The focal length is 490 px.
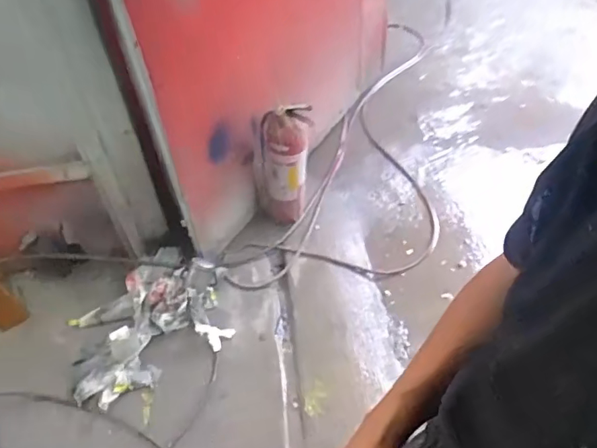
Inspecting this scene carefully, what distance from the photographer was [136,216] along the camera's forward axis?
1.440 m

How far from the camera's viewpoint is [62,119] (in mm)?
1206

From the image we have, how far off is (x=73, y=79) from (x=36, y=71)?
8.3 cm

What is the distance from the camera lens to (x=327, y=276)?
1.621 meters

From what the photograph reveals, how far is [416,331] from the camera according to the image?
1.526 metres

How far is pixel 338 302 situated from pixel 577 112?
1.319m

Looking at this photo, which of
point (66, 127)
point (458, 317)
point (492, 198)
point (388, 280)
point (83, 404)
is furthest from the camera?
point (492, 198)

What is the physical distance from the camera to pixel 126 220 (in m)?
1.433

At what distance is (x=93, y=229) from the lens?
150.7 cm

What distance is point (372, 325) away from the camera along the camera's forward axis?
154.9 cm

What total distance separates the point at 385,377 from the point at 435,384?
1057 mm

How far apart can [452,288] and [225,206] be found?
783 mm

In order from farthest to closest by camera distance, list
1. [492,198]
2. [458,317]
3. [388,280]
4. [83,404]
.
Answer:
[492,198], [388,280], [83,404], [458,317]

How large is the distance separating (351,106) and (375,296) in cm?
77.9

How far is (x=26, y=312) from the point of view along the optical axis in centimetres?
143.1

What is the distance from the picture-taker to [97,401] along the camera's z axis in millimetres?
1374

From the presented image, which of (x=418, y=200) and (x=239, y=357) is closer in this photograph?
(x=239, y=357)

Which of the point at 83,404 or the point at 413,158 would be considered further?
the point at 413,158

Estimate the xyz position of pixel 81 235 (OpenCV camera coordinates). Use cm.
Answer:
(-66.4, 3.6, 150.2)

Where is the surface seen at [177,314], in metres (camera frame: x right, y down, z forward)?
(-0.369, 0.277, 1.509)

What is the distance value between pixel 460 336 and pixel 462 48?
2003 millimetres

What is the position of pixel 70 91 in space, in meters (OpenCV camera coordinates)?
(-0.529, -0.309, 1.144)

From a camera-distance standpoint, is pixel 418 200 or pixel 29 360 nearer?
pixel 29 360
